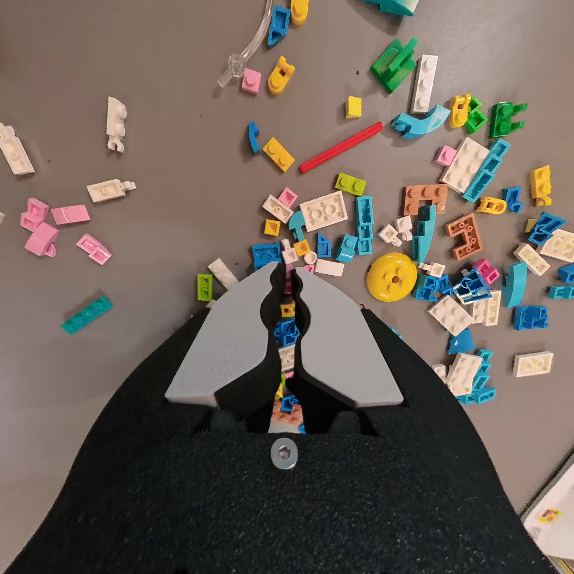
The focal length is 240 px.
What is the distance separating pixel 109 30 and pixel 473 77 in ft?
0.591

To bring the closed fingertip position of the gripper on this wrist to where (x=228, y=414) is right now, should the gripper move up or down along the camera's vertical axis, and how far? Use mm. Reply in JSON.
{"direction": "down", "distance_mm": 41}

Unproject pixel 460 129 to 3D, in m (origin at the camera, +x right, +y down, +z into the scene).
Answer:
(0.095, -0.086, 0.132)

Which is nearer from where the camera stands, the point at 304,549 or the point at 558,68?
the point at 304,549

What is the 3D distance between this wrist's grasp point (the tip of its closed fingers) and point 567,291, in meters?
0.183

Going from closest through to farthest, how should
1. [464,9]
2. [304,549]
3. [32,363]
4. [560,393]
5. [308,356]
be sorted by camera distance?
[304,549] < [308,356] < [464,9] < [32,363] < [560,393]

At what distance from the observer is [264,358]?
0.241ft

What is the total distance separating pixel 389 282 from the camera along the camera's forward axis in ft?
0.484

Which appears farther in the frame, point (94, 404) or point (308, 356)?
point (94, 404)

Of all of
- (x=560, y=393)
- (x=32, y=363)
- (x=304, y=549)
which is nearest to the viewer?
(x=304, y=549)

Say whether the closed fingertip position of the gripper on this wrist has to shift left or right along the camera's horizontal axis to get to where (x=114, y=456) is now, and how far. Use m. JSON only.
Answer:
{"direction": "left", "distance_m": 0.037}

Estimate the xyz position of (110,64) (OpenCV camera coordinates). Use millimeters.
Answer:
(-84, -107, 115)

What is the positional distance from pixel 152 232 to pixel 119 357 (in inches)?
3.41

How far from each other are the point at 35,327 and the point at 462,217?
26.7 centimetres

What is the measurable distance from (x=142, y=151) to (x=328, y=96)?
101mm

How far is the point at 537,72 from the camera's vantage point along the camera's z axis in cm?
12.6

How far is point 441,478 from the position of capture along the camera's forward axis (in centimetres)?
4.7

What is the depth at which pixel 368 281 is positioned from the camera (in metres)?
0.150

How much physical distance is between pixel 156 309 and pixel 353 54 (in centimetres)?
17.6

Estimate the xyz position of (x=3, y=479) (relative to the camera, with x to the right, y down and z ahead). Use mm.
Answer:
(-211, 143, 179)

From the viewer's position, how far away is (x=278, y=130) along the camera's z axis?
0.417ft

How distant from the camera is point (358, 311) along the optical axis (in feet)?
0.307

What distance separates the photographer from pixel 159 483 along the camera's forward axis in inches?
1.76

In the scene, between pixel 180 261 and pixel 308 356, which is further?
pixel 180 261

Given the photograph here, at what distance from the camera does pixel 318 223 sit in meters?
0.139

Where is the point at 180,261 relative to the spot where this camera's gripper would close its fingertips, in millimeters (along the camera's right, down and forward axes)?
(-64, -5, 0)

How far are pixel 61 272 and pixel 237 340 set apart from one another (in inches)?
5.24
